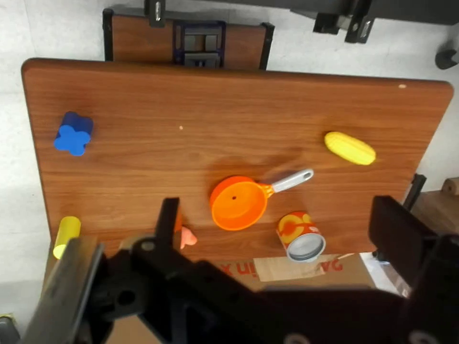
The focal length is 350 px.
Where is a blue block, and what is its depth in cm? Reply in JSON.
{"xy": [73, 134], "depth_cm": 41.2}
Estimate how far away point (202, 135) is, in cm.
48.7
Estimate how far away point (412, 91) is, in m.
0.50
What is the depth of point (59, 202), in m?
0.51
